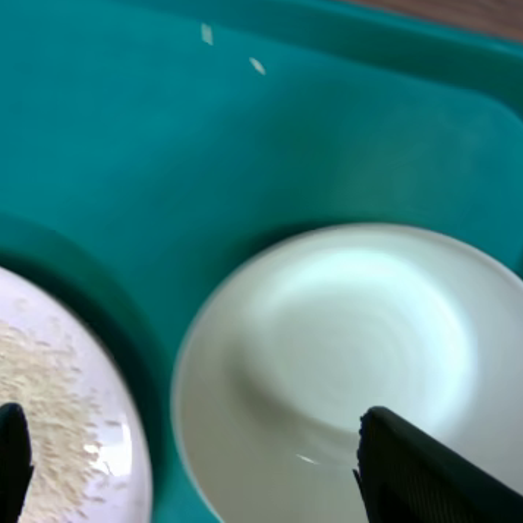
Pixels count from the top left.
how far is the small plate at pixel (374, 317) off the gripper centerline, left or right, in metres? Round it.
right 0.07
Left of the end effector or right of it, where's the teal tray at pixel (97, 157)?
left
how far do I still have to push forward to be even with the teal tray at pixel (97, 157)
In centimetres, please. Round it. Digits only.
13
